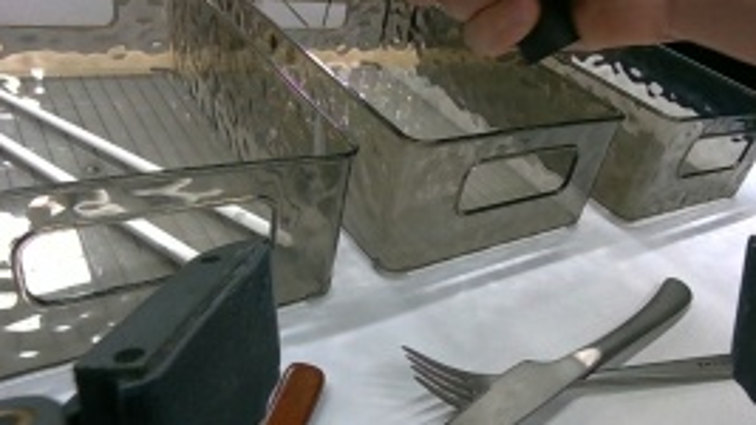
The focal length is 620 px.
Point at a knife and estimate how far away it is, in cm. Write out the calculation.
Location: (536, 381)
Edges: (511, 368), (537, 405)
Apparent span = √((537 - 511)² + (405 - 368)²) = 45 px
True span ≈ 1.8 cm
Depth = focal length · true span / apparent span = 620 · 1.8 / 45 = 24.8 cm
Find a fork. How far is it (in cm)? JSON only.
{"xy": [451, 383], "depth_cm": 25.4}
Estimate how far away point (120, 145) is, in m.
0.341
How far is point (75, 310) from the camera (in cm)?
20.8
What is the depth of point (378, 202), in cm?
29.2
